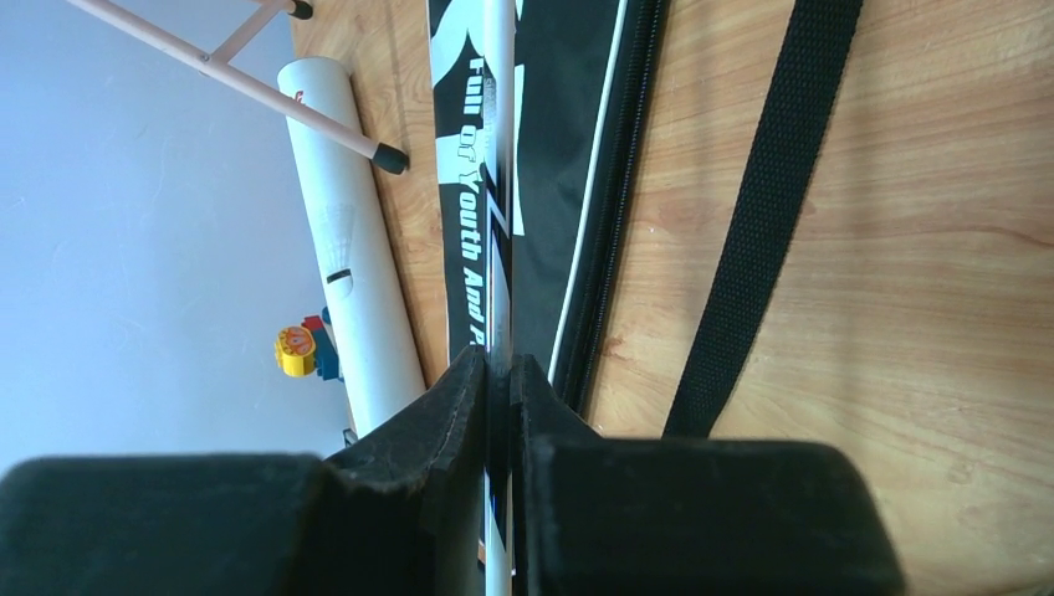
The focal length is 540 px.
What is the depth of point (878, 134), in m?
0.14
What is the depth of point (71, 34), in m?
0.62
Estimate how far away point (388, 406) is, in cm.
43.9
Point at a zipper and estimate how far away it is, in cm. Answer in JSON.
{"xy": [572, 384], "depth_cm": 26.1}
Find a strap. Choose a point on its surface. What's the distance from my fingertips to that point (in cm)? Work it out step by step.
Where the fingertips would meet: at (500, 359), depth ≈ 14.9 cm
Strap: at (807, 77), depth ≈ 15.5 cm
Ahead = object depth - fingertip depth = 15.5 - 14.9 = 0.6 cm
Right of the fingertips ≈ 8.9 cm
Down from the fingertips ≈ -8.2 cm
Straight-line distance = √(ahead² + right² + down²) = √(0.6² + 8.9² + (-8.2)²) = 12.1 cm
